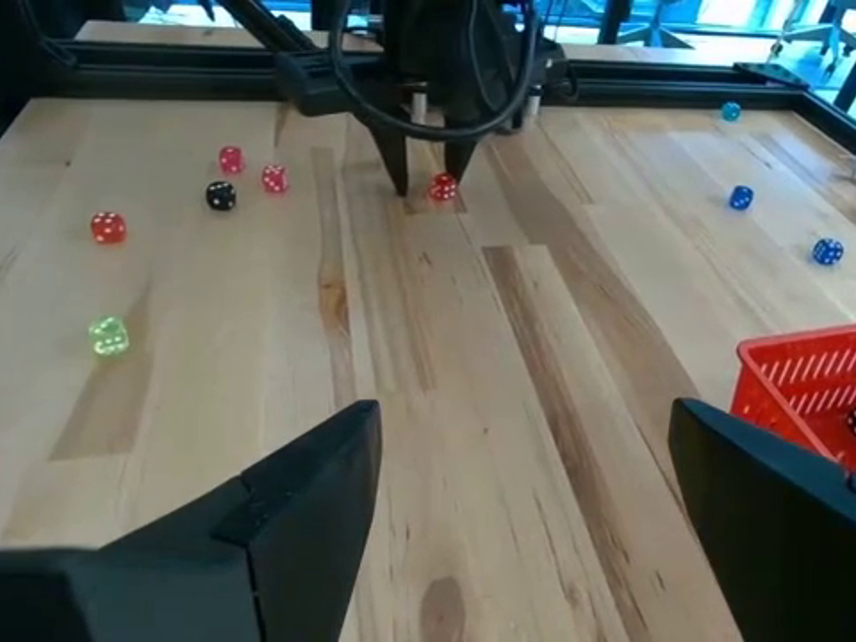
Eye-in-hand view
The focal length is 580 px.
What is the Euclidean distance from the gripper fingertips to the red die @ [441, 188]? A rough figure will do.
13 inches
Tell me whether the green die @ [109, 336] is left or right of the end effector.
left
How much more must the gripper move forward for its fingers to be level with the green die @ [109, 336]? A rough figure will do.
6 inches
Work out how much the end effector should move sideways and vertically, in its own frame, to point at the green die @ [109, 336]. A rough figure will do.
left by 7 inches / down by 2 inches
